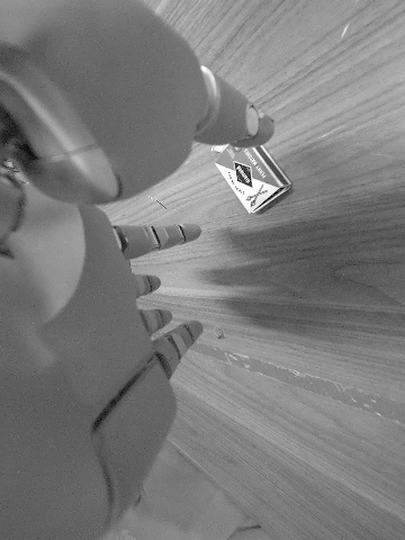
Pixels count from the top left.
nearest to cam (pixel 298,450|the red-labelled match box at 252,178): the red-labelled match box at 252,178
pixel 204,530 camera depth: 38.9 cm
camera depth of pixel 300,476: 28.3 cm
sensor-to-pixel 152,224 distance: 32.7 cm
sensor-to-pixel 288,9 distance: 14.0 cm
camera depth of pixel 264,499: 34.8 cm
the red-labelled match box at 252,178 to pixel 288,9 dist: 10.2 cm
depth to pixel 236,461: 36.8 cm
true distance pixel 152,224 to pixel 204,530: 43.0 cm
